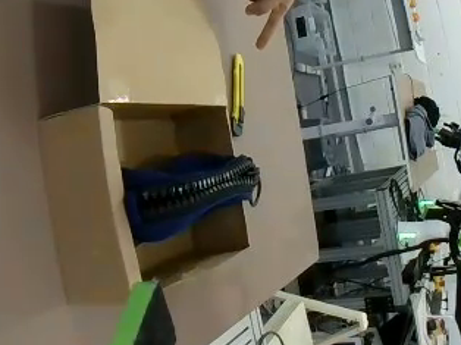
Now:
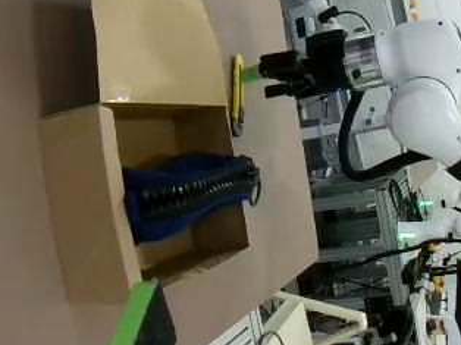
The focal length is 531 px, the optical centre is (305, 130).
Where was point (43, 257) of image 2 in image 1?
[43, 258]
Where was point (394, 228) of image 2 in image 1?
[394, 228]
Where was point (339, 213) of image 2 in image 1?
[340, 213]
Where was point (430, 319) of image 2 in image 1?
[431, 319]
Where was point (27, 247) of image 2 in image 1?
[26, 248]
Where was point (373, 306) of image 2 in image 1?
[374, 306]
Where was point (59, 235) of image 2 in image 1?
[59, 236]
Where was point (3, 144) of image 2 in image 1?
[3, 145]
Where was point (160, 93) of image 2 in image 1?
[160, 93]
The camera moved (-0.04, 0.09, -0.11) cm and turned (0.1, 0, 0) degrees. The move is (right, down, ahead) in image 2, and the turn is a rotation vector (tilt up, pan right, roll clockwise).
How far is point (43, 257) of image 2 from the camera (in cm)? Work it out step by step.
Same point in image 1: (43, 258)
Lens distortion: too large to triangulate
Estimated depth ≈ 44.6 cm
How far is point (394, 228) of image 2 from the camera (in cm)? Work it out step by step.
Same point in image 1: (394, 228)
Lens distortion: small
Corrected for the turn = (394, 228) rotated by (-0.1, 0, 0) degrees = (394, 229)
Parallax in y = 229 - 228 = 1 px, too small to triangulate
Estimated depth ≈ 257.6 cm
